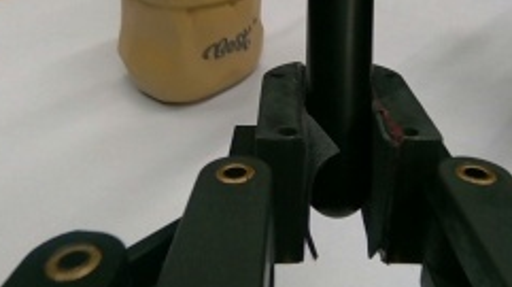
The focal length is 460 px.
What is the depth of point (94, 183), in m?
0.21
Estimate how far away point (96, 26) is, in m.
0.33
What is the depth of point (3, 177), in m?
0.21
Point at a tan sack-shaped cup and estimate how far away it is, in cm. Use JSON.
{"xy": [190, 45], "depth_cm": 23.5}
